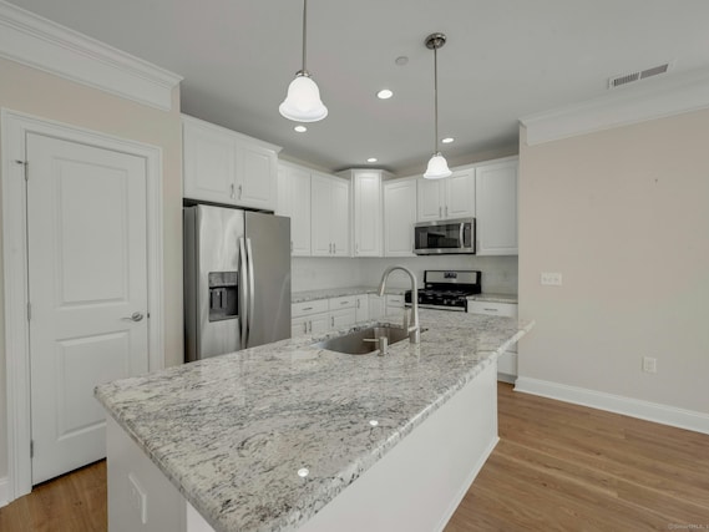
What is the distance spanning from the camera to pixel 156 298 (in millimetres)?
2263

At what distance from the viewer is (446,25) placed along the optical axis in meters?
1.90

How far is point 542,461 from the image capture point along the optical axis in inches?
87.0

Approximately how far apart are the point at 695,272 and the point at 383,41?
9.25 feet

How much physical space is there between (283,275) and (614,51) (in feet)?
9.14

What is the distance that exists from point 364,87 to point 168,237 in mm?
1833

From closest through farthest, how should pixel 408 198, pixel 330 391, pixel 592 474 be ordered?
pixel 330 391
pixel 592 474
pixel 408 198

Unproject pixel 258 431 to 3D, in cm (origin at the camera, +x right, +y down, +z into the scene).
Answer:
(-24, 41, 82)

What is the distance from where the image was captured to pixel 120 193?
6.89 feet

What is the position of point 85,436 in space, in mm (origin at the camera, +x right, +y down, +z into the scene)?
(-1680, 1062, 1995)

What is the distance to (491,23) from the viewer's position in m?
1.90

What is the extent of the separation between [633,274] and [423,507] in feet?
8.54

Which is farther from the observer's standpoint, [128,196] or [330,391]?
[128,196]

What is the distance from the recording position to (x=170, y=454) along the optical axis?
2.35 feet

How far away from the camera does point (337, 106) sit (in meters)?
2.84

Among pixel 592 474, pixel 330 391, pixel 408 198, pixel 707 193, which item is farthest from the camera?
pixel 408 198

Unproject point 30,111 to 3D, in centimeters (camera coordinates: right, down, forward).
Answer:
(-180, -86, 176)

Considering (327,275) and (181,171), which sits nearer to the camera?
(181,171)

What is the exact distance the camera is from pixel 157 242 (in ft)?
7.44

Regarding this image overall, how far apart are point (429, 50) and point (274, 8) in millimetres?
968

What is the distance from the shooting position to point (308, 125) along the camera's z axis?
3266 mm

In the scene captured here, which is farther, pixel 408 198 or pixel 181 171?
pixel 408 198

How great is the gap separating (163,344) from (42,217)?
41.5 inches
